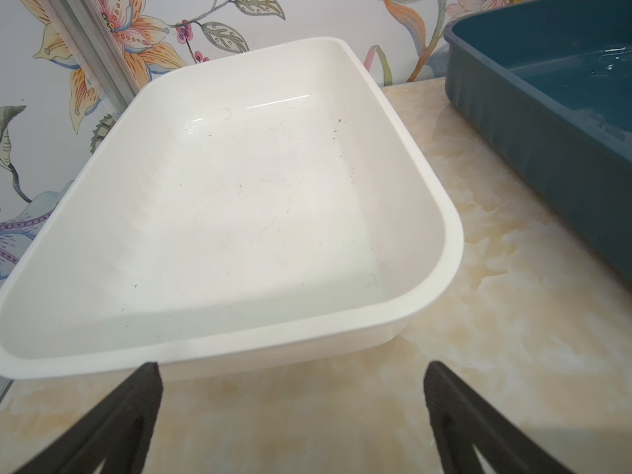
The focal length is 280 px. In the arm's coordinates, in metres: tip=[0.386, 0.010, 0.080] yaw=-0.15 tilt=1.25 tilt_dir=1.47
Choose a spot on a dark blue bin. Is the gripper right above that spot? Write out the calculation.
Dark blue bin: pixel (568, 70)
Where the gripper would land: (316, 424)
Error right in the picture ~ 0.305 m
Error up in the picture ~ 0.301 m
Picture right, in the arm's axes = (cos(yaw), sin(yaw)) = (cos(-0.15), sin(-0.15)) = (0.989, -0.149)
Picture up, in the arm's axes = (-sin(yaw), cos(yaw)) = (0.149, 0.989)
Move = error right * picture right + error up * picture up = 0.305 * (0.989, -0.149) + 0.301 * (0.149, 0.989) = (0.346, 0.252) m
New position = tip + move = (0.386, 0.010) + (0.346, 0.252) = (0.732, 0.262) m
Length of the move = sqrt(0.346**2 + 0.252**2) = 0.428 m
Lined up (within 0.02 m)? 0.428 >= 0.02, so no
